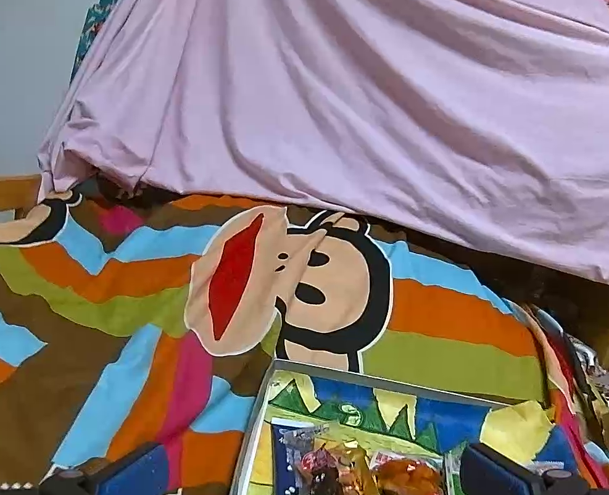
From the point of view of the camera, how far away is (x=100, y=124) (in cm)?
73.0

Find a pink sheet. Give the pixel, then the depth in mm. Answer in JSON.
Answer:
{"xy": [374, 112], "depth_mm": 776}

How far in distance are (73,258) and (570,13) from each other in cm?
120.2

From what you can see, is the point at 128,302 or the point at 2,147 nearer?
the point at 128,302

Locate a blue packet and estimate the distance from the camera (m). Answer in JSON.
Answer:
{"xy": [290, 463], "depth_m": 0.367}

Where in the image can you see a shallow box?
(260, 420)

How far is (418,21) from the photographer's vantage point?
0.76m

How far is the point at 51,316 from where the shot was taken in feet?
1.41

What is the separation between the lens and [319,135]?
31.13 inches

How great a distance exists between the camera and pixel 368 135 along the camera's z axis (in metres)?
0.77

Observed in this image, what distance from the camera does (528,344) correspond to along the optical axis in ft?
1.99

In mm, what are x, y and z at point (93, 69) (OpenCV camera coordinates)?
(-405, -365, 782)

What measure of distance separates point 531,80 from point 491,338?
0.46 m

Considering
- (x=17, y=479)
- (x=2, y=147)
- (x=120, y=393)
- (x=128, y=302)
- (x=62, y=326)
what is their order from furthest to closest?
(x=2, y=147)
(x=128, y=302)
(x=62, y=326)
(x=120, y=393)
(x=17, y=479)

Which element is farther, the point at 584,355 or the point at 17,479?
the point at 584,355

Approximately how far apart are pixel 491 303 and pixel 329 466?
0.41m

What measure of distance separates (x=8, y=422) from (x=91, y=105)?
2.081 feet

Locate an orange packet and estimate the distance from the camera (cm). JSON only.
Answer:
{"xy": [408, 482], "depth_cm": 34.1}

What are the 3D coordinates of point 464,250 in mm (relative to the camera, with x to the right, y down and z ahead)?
(266, -2, 731)

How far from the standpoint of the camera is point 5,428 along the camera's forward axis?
0.27m

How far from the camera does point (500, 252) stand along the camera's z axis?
0.69 m
